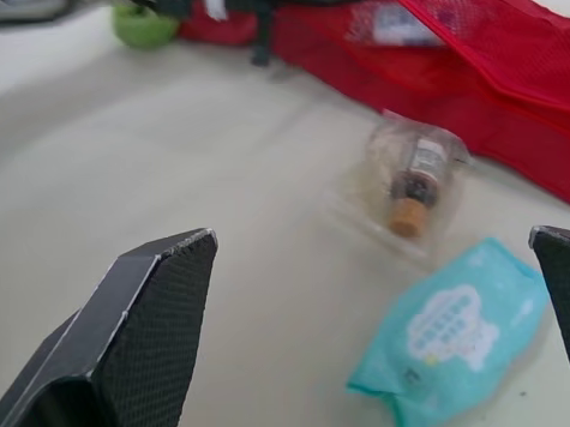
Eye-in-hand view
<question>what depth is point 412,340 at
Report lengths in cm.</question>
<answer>approx. 19.6 cm</answer>
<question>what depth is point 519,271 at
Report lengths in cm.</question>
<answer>approx. 21.4 cm</answer>
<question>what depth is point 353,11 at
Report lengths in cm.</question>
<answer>approx. 33.1 cm</answer>
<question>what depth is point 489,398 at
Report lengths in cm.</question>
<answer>approx. 19.2 cm</answer>
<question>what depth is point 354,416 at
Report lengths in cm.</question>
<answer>approx. 19.6 cm</answer>
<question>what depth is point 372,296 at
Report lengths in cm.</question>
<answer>approx. 23.1 cm</answer>
